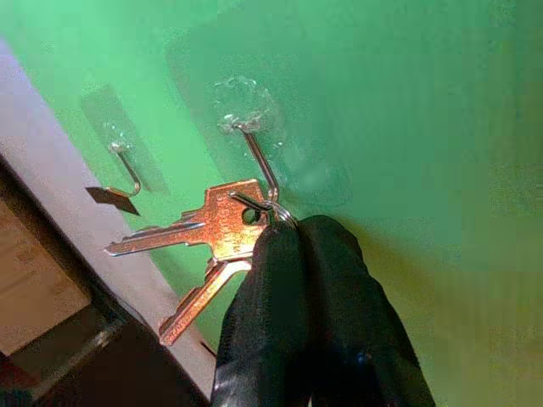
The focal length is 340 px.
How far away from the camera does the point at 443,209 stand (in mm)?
71

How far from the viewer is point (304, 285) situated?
0.073 m

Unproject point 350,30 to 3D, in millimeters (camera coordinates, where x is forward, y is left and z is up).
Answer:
(63, -15, 31)

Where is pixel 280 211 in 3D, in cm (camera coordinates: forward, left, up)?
(10.4, -0.3, -0.4)

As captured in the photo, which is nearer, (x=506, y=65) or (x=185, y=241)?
(x=506, y=65)

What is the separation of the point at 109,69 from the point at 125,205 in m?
0.112

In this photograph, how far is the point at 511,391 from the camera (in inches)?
3.50

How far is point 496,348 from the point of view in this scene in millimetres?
84

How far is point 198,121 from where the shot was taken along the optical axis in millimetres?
111

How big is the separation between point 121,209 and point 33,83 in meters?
0.093

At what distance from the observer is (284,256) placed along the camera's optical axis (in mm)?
80

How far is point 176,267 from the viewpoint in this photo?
0.232 meters

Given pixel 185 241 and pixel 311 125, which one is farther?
pixel 185 241

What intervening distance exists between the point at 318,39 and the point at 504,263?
5.8 cm

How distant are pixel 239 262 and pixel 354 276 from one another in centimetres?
4.2

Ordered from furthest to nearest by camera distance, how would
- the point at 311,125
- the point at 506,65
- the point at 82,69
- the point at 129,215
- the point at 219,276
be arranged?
1. the point at 129,215
2. the point at 82,69
3. the point at 219,276
4. the point at 311,125
5. the point at 506,65

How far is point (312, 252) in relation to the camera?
8.4cm

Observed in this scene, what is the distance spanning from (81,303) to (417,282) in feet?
2.335

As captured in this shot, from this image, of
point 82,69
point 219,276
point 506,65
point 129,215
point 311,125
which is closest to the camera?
point 506,65

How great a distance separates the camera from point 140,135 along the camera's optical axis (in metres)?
0.149

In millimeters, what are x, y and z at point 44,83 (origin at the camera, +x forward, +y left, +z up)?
(195, 130, 67)

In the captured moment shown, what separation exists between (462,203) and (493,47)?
2.9 cm

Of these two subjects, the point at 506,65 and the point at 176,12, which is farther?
the point at 176,12
